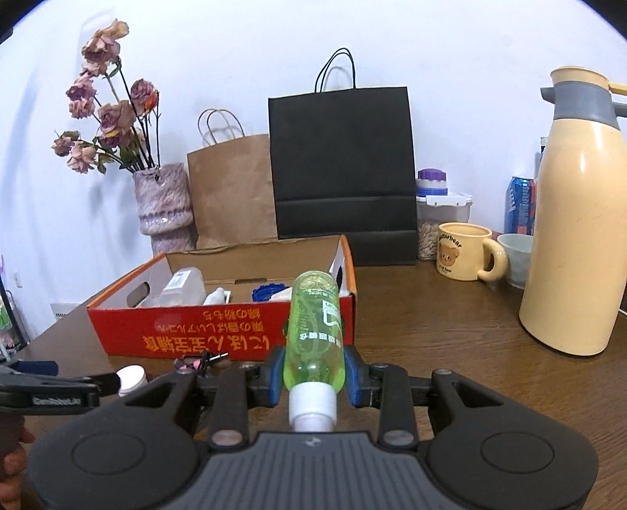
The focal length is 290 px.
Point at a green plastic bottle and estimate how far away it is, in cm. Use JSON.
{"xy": [314, 372], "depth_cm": 11.7}
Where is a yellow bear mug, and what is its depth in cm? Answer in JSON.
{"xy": [466, 246], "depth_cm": 40.7}
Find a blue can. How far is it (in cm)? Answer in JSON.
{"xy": [521, 190], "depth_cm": 48.0}
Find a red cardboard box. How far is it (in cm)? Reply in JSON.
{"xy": [242, 328], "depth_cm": 27.5}
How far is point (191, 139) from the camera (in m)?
0.590
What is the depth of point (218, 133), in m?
0.579
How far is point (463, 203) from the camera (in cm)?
45.8
